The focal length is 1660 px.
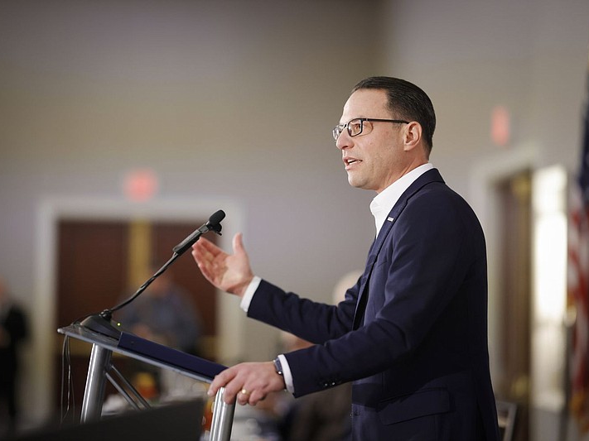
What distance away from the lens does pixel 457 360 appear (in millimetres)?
3392

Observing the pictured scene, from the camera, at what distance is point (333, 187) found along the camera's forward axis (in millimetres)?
18218

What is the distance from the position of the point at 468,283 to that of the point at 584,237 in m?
5.17

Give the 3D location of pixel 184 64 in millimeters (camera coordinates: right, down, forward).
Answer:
(-1201, -1697, 18048)

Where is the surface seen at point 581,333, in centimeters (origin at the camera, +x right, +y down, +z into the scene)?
(148, 58, 851)

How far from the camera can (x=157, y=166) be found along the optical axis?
17.9 meters

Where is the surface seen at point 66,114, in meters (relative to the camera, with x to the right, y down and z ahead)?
(-2.44, -1.13, 17.70)

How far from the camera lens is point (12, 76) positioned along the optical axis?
57.6ft

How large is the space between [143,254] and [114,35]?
241 cm

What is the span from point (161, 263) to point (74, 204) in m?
1.12

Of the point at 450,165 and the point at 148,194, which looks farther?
the point at 148,194

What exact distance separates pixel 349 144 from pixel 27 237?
46.0ft

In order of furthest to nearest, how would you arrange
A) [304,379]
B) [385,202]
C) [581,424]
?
[581,424] > [385,202] > [304,379]

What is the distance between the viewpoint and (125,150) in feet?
58.5

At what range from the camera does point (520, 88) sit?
419 inches

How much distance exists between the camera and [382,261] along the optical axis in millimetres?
3555

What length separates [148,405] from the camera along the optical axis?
312cm

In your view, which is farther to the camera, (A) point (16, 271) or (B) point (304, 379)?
(A) point (16, 271)

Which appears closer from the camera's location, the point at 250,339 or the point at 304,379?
the point at 304,379

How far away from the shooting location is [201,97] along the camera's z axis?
59.2 feet

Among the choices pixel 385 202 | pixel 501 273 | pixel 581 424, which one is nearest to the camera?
pixel 385 202

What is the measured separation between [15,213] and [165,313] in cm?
225

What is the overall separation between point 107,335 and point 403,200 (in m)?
0.79
